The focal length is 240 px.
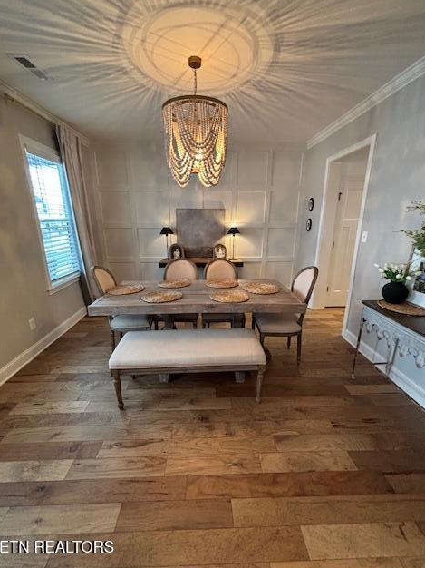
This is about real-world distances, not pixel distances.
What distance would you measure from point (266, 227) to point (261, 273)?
0.85m

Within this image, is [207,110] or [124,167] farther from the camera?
[124,167]

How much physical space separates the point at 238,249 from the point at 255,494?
3.50 m

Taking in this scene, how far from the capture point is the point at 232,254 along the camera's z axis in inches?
169

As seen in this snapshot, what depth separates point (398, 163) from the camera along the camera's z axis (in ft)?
6.93

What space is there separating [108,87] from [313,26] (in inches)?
68.4

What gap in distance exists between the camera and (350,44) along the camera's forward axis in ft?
5.17

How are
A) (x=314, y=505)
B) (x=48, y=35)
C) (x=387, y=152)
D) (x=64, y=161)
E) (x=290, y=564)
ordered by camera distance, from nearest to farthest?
(x=290, y=564) → (x=314, y=505) → (x=48, y=35) → (x=387, y=152) → (x=64, y=161)

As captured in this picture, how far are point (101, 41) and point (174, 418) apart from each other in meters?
2.67

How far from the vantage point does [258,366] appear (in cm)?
179

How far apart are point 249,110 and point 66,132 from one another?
2382mm

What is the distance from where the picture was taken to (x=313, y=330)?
124 inches

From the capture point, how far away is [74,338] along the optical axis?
2.94 m

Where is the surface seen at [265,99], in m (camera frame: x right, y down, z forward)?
(0.52, -1.84, 2.35)

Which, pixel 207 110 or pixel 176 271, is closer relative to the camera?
pixel 207 110

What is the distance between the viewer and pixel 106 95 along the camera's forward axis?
2309 mm

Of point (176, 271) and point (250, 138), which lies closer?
point (176, 271)

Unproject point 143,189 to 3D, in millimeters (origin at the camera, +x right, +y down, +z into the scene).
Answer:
(-1171, -1607, 3996)

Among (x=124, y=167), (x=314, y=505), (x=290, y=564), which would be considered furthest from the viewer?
(x=124, y=167)

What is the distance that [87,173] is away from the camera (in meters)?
3.74

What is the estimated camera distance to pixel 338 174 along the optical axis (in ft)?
10.8

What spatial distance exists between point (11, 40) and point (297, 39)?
1.91m

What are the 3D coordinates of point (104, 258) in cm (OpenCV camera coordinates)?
(-194, -47, 425)
